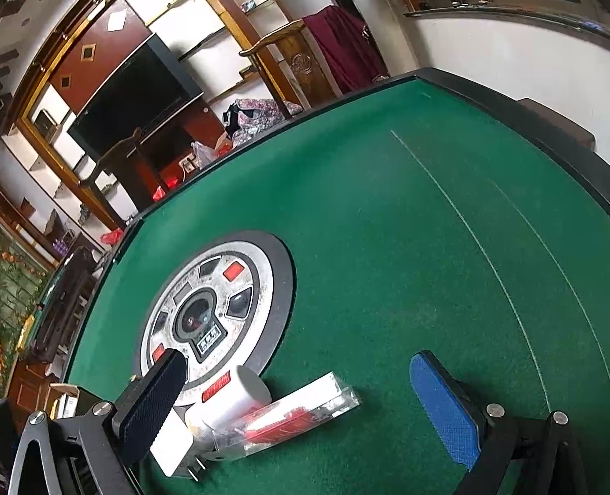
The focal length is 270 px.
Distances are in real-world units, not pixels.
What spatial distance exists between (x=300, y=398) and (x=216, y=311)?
0.479 ft

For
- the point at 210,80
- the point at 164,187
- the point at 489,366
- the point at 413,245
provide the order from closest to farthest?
the point at 489,366 → the point at 413,245 → the point at 164,187 → the point at 210,80

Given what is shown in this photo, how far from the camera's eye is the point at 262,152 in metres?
0.493

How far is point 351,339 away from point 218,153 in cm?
196.5

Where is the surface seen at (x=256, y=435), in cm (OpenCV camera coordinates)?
(-2.7, 10.7, 12.6)

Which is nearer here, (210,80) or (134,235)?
(134,235)

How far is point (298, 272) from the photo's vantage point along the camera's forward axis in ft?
0.766

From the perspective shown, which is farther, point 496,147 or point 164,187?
point 164,187

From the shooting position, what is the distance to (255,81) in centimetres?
181.8

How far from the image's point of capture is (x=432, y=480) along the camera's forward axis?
0.086 meters

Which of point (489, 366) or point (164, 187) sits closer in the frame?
point (489, 366)

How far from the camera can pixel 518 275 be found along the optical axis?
5.36 inches

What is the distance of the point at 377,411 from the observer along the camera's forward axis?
0.128m

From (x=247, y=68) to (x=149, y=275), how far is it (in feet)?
6.408

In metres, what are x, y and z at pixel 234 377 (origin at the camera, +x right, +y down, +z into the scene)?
(-0.042, 0.078, 0.146)

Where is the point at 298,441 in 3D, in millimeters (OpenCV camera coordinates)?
(-3, 117, 134)

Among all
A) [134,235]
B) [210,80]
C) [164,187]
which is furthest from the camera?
[210,80]

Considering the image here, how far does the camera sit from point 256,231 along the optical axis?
308 mm

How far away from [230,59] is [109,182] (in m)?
1.731

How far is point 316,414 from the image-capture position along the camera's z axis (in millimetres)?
128

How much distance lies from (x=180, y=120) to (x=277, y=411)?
7.765ft

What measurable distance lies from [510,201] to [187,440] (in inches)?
12.03

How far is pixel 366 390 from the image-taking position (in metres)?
0.140
